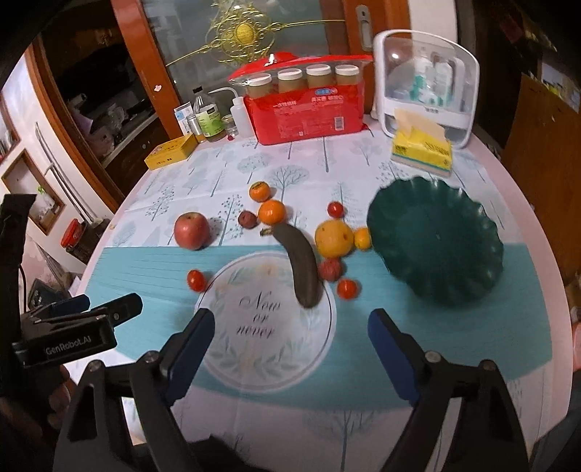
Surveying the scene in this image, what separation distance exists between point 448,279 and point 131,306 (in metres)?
0.364

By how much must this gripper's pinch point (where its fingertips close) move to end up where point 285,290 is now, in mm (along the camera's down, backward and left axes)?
(19, -171, 9)

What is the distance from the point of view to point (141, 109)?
137.5 centimetres

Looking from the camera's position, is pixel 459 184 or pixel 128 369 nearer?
pixel 128 369

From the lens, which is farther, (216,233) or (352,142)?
(352,142)

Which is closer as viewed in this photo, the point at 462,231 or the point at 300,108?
the point at 462,231

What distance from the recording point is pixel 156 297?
331 mm

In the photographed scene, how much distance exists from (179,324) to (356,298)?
261 mm

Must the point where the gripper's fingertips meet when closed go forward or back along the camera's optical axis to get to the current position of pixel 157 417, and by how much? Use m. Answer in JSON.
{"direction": "back", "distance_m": 0.086}

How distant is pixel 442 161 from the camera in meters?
0.345

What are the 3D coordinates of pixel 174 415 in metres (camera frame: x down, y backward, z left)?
(0.231, -0.213, 0.163)

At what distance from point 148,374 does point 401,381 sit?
99 millimetres

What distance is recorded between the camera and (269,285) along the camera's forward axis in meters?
0.309

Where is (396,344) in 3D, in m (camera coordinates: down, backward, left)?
(0.041, -0.082, -0.046)

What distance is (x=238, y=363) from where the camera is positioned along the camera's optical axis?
0.252 m

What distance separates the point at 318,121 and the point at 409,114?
0.220m

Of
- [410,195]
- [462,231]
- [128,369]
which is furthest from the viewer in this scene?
[410,195]

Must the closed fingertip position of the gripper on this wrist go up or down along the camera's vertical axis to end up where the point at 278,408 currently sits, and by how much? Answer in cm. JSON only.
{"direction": "down", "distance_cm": 14.9}

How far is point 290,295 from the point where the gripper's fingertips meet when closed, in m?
0.168

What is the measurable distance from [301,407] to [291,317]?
0.117 meters

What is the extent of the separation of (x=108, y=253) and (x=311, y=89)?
0.639 metres

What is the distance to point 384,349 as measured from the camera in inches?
3.68

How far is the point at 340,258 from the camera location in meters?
0.313

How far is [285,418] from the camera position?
204mm

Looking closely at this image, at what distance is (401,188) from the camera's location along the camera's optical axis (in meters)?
0.344

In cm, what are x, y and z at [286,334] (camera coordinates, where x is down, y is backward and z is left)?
(10.6, -26.5, 0.6)

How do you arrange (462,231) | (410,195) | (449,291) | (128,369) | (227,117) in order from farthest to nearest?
(227,117)
(410,195)
(462,231)
(449,291)
(128,369)
